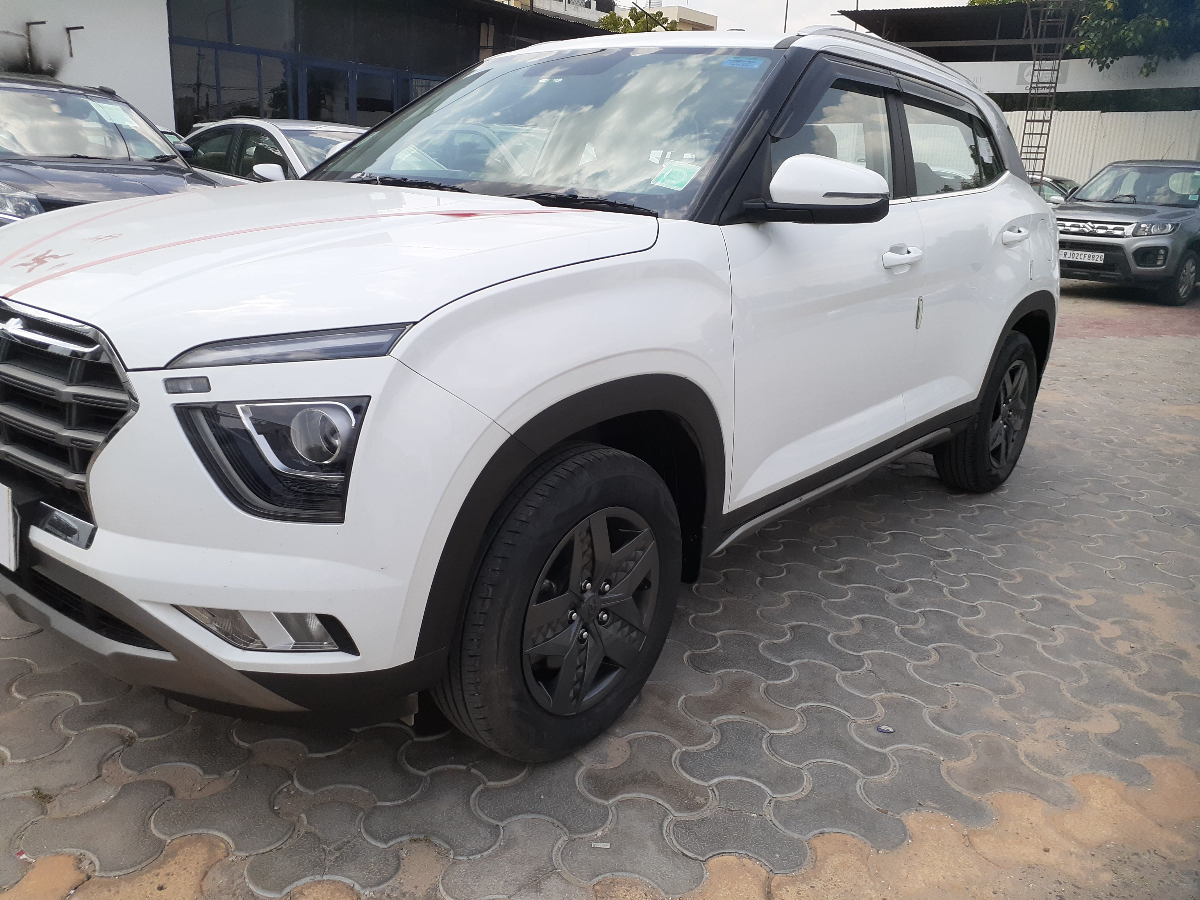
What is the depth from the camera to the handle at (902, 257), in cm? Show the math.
Edge pixels: (882, 257), (922, 257)
Actual size parallel to the image plane: about 12.2 cm
Size in the image = 922 - 882 = 40 px
Focal length: about 940 px
Depth = focal length * actual size / size in the image = 940 * 12.2 / 40 = 286.7 cm
